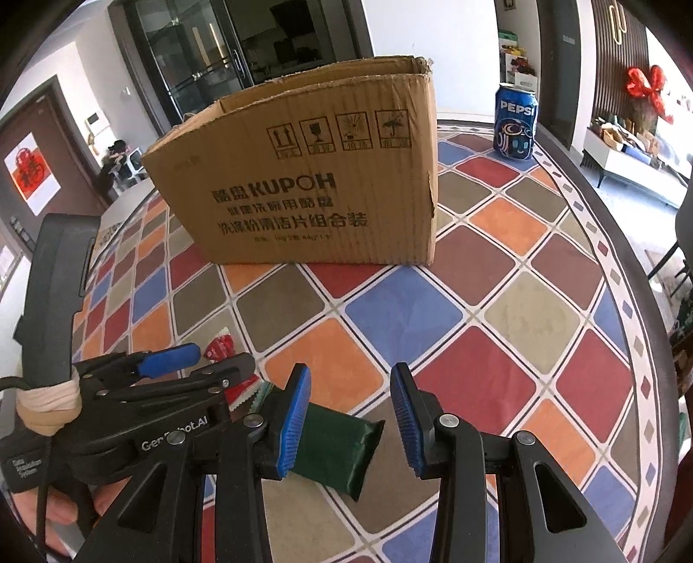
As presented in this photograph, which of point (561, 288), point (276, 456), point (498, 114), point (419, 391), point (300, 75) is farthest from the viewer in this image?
point (498, 114)

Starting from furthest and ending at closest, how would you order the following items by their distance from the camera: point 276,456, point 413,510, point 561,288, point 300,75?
point 300,75 → point 561,288 → point 413,510 → point 276,456

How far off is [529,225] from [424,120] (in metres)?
0.177

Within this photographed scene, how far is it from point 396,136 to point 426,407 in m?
0.129

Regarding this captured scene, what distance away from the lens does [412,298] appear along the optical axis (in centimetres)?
19.7

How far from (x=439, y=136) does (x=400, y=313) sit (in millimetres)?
342

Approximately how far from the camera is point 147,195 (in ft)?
1.864

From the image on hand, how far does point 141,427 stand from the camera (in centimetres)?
6.6

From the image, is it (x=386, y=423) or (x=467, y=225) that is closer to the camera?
(x=386, y=423)

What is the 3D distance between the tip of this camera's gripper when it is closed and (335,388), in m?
0.047

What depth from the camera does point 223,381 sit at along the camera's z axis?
13.4 cm

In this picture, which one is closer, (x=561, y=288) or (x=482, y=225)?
(x=561, y=288)

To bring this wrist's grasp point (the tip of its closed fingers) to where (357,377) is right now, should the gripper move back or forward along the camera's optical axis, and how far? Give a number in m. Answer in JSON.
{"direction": "forward", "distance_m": 0.041}

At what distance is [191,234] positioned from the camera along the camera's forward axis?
0.226 metres

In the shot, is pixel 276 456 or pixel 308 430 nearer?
pixel 276 456

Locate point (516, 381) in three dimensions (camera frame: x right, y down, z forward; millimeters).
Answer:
(108, 54, 144)

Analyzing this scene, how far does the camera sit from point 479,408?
0.463ft

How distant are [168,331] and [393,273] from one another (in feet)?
0.762

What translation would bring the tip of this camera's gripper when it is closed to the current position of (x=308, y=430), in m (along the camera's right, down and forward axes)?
(-0.026, 0.043, 0.016)

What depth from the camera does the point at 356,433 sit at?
0.138 metres

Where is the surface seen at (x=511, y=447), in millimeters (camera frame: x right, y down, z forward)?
(51, 47, 64)

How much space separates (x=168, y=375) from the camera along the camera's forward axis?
19.2 cm

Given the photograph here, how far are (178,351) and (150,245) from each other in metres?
0.308

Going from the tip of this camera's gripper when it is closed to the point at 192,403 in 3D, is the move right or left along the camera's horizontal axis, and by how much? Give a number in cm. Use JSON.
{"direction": "left", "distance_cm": 6.8}

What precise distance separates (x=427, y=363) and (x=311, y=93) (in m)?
0.174

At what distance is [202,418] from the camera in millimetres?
94

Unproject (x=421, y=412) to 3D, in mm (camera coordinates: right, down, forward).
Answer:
(24, 39, 82)
